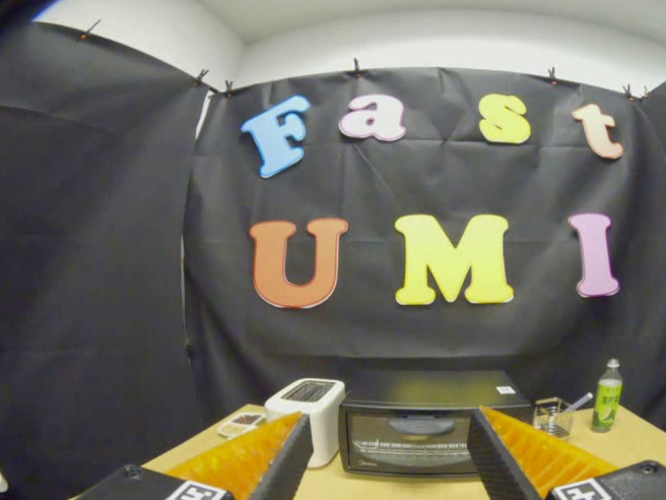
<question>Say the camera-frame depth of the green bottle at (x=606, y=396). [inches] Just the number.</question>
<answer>18.3</answer>
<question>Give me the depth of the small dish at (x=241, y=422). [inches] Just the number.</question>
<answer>27.6</answer>
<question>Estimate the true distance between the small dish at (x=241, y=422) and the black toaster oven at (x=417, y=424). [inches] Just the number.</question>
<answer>19.0</answer>
